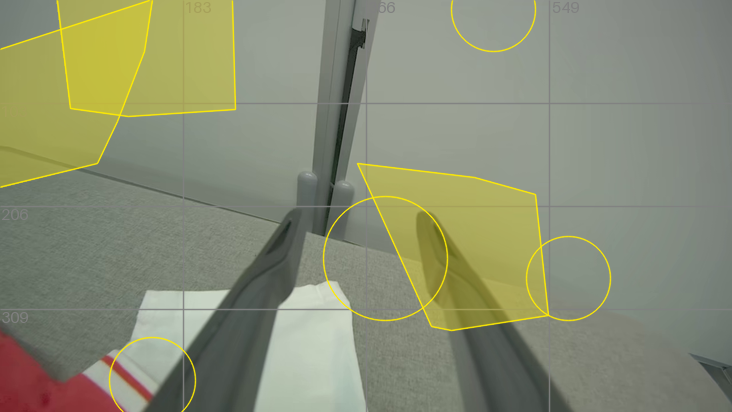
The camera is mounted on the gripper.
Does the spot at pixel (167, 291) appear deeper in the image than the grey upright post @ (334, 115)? No.
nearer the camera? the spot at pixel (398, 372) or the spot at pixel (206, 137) The spot at pixel (398, 372).
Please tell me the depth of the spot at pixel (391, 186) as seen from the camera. 50.0 centimeters.
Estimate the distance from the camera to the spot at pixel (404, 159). 46.0 centimeters.
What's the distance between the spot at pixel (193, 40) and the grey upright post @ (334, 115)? 22.7 centimeters.
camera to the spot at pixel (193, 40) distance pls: 39.7 centimeters.
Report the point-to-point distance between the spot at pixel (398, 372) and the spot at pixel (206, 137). 49.9 centimeters.
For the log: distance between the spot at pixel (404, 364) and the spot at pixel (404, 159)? 32.9 centimeters.
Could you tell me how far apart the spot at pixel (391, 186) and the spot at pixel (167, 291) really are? 37.3 centimeters.
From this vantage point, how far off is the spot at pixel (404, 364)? 19.0 centimeters.
